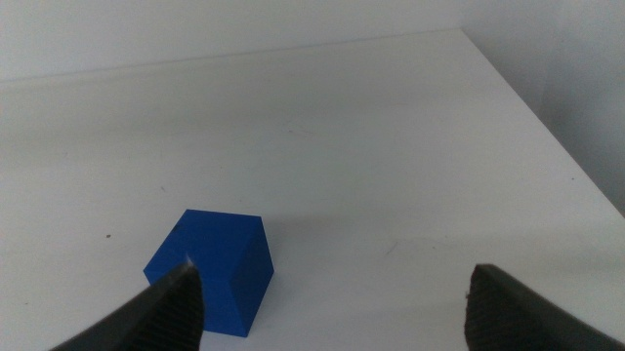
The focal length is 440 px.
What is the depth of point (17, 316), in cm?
28.1
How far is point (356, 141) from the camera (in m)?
0.40
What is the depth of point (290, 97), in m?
0.48
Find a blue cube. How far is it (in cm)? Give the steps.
Position in the image: (218, 239)
Opposite edges: (162, 244), (266, 287)
Apparent size = sqrt((266 - 162)^2 + (287 - 244)^2) = 113 px
True size: about 6.6 cm
Distance from the camera = focal length * true size / apparent size = 440 * 6.6 / 113 = 25.7 cm
